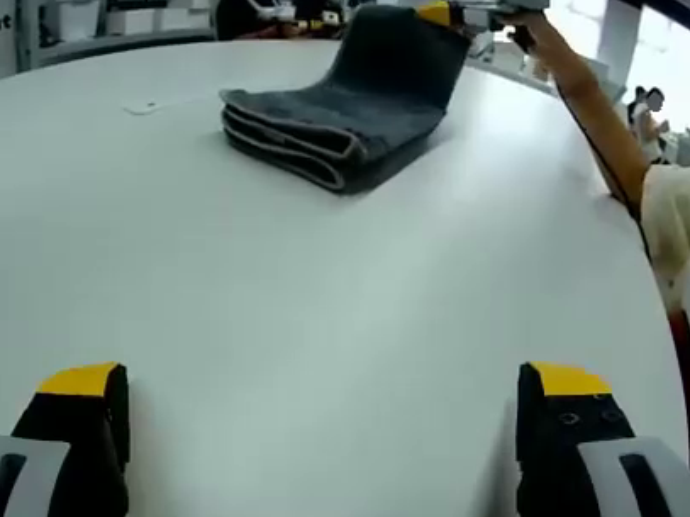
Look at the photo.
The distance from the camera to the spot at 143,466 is 9 cm.
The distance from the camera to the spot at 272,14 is 128 cm.
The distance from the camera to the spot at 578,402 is 8 cm.
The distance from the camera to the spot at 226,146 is 30 cm.
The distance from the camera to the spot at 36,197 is 19 cm.
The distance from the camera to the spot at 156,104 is 38 cm.
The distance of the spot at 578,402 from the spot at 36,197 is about 33 cm.
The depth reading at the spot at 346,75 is 44 cm.
